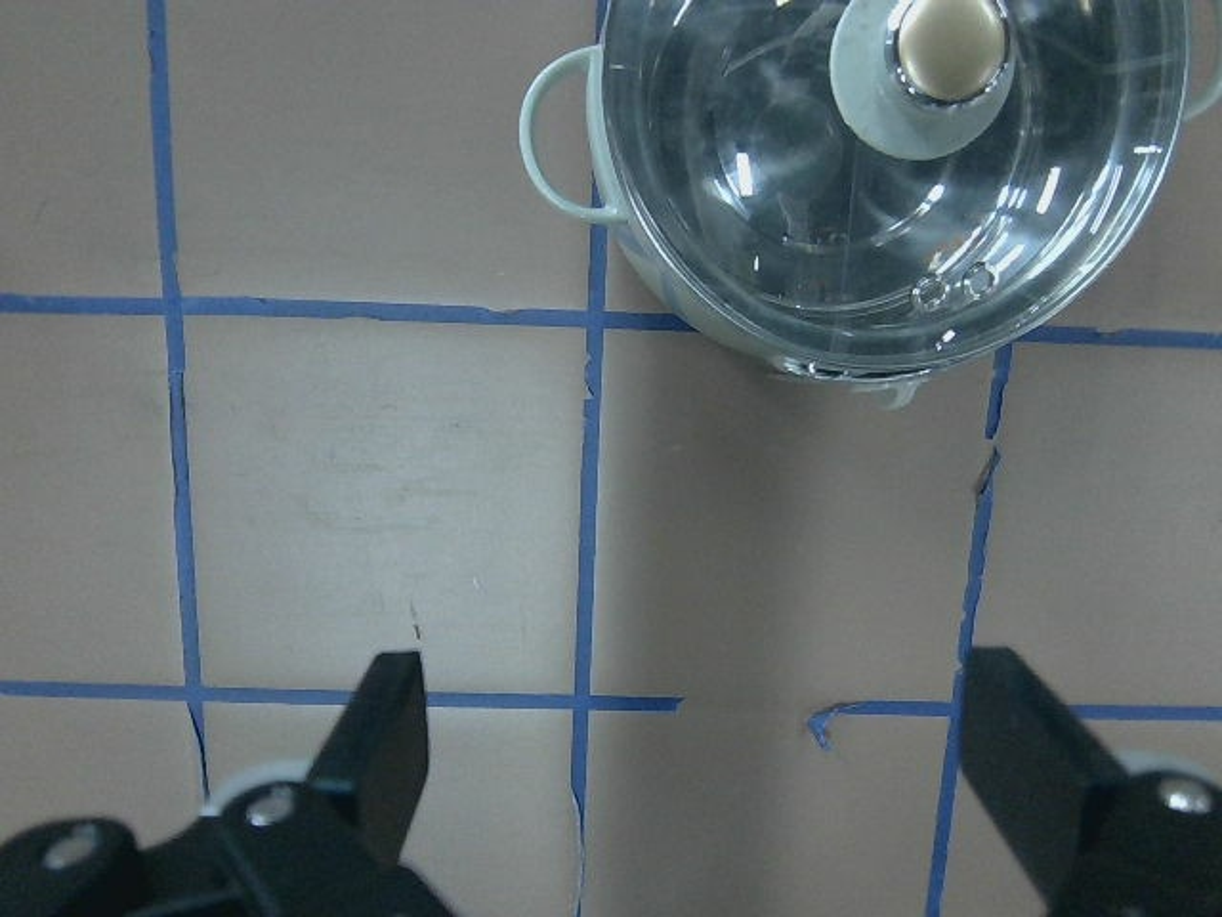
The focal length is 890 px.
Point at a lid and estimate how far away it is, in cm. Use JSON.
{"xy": [871, 239], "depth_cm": 45.6}
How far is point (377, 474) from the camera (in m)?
0.53
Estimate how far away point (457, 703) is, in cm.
55.6
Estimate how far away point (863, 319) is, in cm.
45.9
